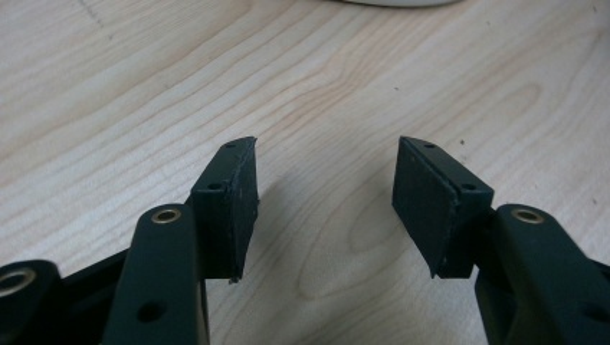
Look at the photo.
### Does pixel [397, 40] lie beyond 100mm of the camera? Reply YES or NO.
YES

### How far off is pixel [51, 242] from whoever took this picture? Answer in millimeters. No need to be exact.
~105mm

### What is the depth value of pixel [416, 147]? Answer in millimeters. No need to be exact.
~88mm

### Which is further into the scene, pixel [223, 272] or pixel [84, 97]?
Pixel [84, 97]

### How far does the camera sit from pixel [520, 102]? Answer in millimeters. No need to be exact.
~124mm

